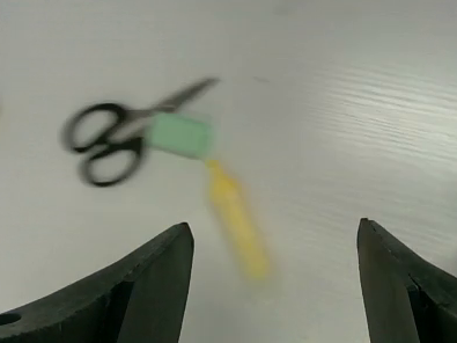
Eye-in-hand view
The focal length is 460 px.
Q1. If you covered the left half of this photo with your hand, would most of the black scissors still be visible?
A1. no

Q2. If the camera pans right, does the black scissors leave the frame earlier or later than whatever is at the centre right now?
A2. earlier

